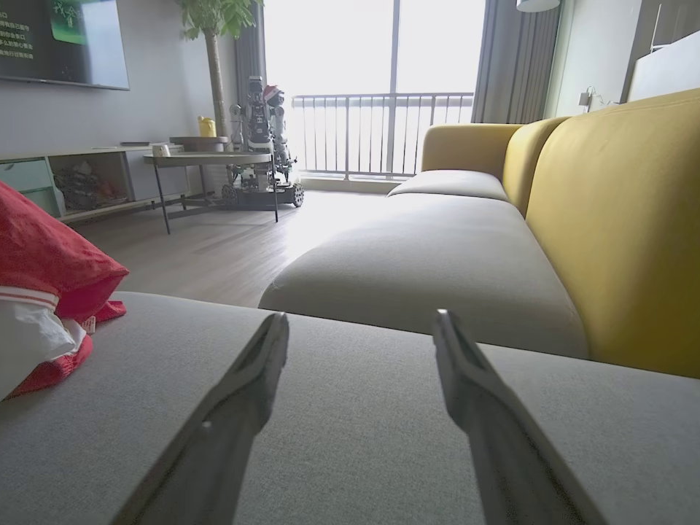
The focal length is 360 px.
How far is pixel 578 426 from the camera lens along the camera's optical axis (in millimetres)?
277

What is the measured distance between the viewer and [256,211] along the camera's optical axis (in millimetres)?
2884

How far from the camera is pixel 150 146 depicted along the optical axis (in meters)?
2.420

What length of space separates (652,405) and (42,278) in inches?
23.01

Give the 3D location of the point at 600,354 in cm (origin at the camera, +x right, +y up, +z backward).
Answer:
(37.1, -13.7, -52.7)

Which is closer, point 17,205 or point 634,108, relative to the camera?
point 17,205

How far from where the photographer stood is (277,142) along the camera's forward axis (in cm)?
287.1

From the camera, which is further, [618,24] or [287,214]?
[287,214]

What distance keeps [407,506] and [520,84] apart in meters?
3.486

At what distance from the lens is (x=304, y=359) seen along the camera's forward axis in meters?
0.362

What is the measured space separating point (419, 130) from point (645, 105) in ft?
10.113

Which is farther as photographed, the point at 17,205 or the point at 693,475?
the point at 17,205

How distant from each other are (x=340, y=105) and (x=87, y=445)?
379.7 centimetres

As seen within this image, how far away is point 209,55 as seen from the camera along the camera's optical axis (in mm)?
2926

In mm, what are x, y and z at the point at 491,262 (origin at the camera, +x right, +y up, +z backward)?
(274, -2, -700)

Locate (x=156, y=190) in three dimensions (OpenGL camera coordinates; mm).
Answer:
(-1348, 499, -2519)

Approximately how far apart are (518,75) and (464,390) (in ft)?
11.671

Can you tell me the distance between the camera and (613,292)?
51.6 centimetres

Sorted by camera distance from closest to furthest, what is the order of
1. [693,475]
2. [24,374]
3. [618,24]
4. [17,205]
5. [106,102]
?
[693,475]
[24,374]
[17,205]
[618,24]
[106,102]

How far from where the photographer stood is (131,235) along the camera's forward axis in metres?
2.231

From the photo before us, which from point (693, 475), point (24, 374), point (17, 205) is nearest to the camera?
point (693, 475)

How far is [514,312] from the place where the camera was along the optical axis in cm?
55.2

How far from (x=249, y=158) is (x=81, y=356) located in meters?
2.223
